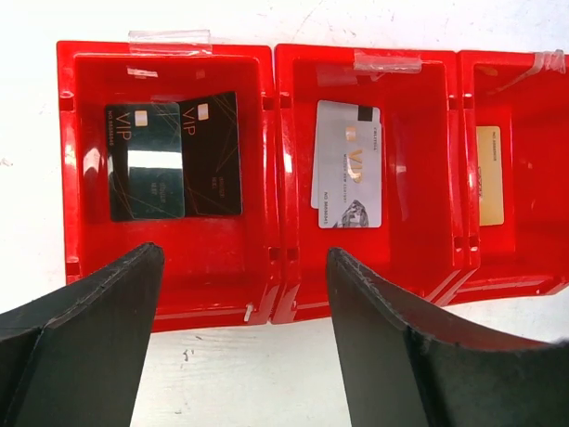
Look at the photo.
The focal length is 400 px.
**From the camera's perspective, if the gripper moves sideways to knock the gold card at (488,134) aside, is the gripper side closest to the gold card at (488,134) its right or left?
[a] right
[b] left**
[a] right

**If the gold card at (488,134) were moved to the opposite side of the gripper, would it then be to the left of the gripper from the camera's view?
[a] no
[b] yes**
[b] yes

